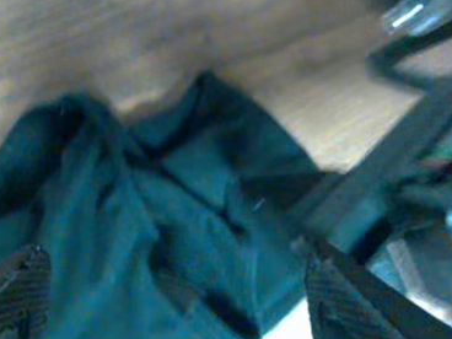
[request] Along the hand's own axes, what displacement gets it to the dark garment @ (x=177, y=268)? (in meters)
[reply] 0.004 m right; 0.097 m down; 0.091 m forward
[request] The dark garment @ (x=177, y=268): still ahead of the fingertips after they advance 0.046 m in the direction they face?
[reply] yes
